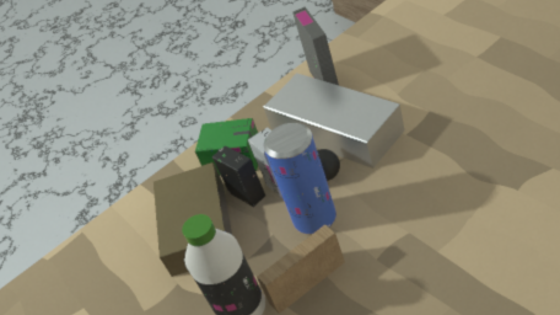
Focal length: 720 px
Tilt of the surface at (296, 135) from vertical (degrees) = 90
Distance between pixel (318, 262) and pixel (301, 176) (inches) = 4
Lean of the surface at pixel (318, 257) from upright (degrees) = 0
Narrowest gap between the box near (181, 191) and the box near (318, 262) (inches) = 3
